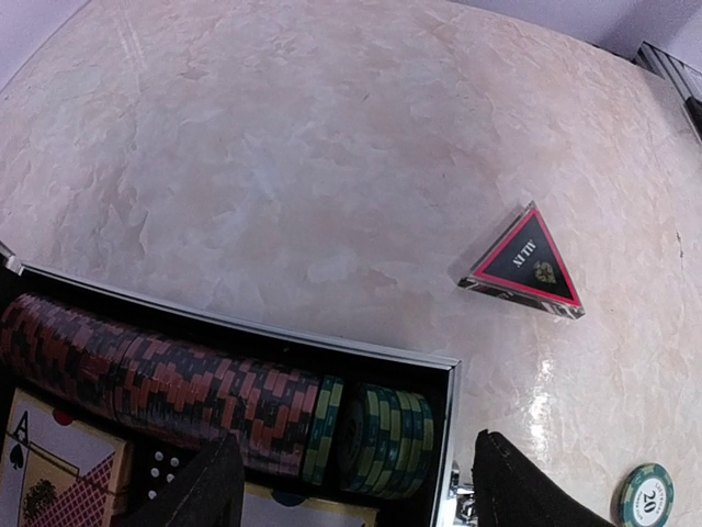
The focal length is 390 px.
[request] Quick one: gripper-relative move to the green chip near (647, 494), all three components (centimeters)? Use a full sentence.
[reply] Measured from the fingertips in the gripper frame, the green chip near (647, 494) lies 14.8 cm to the right, 7.5 cm down and 0.3 cm forward.
[request] Distance between end-effector fingertips and the dark triangular marker near (522, 269) (centimeters)? Use a full sentence.
[reply] From the end effector fingertips to the dark triangular marker near (522, 269) it is 12.7 cm.
